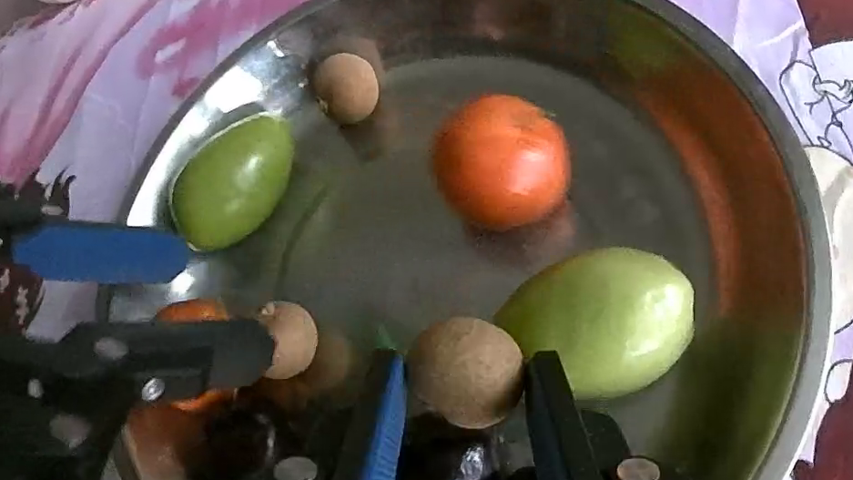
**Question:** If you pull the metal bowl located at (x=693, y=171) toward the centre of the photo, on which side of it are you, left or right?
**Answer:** left

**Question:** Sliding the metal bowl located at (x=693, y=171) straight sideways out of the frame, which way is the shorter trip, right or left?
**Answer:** right

